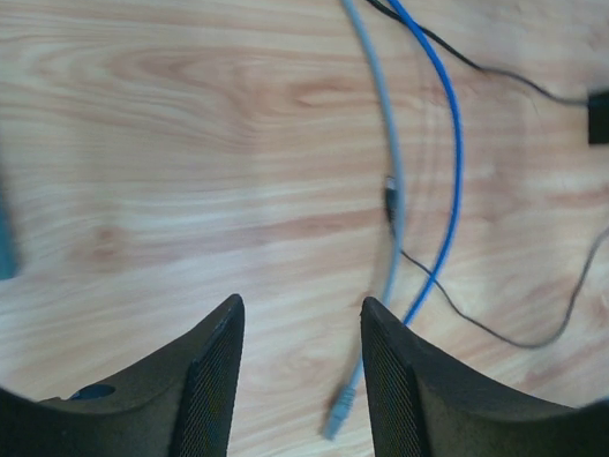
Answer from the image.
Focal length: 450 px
The spot at (548,97) and the spot at (248,335): which of them is farther from the lens?
the spot at (548,97)
quick q: the spot at (150,311) under 8 inches from the cam?
no
How far is the spot at (150,311) located from the spot at (248,335)?
2.7 inches
From this vantage point, how far off is the spot at (361,65)?
13.6 inches
Quick one: depth of the spot at (586,283)?
20.0 inches
Okay, the spot at (576,89) versus the spot at (333,40): which one's closer to the camera?
the spot at (333,40)
